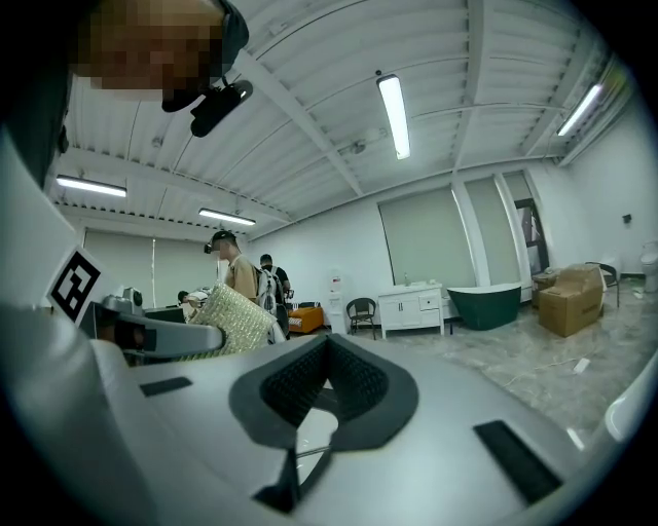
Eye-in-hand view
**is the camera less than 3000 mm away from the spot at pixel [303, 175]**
yes

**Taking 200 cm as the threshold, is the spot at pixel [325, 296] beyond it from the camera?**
yes

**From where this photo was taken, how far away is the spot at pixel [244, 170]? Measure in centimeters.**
~203 cm

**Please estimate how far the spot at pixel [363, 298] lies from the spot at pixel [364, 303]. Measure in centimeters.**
~10 cm

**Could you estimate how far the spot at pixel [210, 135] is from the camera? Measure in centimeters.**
~124 cm

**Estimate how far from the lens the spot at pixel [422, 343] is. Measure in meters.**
~1.90 m

